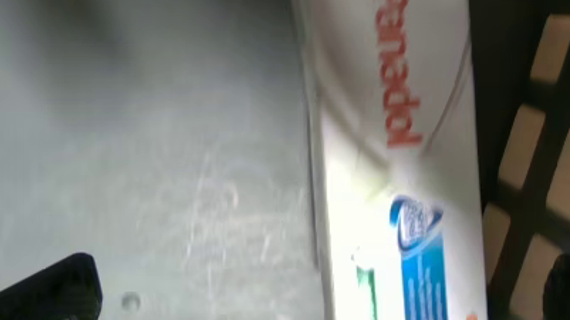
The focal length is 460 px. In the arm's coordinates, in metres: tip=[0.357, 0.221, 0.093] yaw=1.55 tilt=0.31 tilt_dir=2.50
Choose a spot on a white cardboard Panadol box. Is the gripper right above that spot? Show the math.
White cardboard Panadol box: pixel (397, 144)
Where the gripper would land: (282, 169)
Error right in the picture ≈ 0.032 m
Error up in the picture ≈ 0.017 m
Picture right, in the arm's axes = (cos(yaw), sin(yaw)) = (cos(1.55), sin(1.55)) = (0.021, 1.000)
Picture up, in the arm's axes = (-sin(yaw), cos(yaw)) = (-1.000, 0.021)
Move = error right × picture right + error up × picture up = 0.032 × (0.021, 1.000) + 0.017 × (-1.000, 0.021) = (-0.016, 0.032) m
Goal = tip + move = (0.357, 0.221) + (-0.016, 0.032) = (0.341, 0.253) m
Distance to move = √((-0.016)² + 0.032²) = 0.036 m
Lined up (within 0.02 m)? 0.036 ≥ 0.02, so no
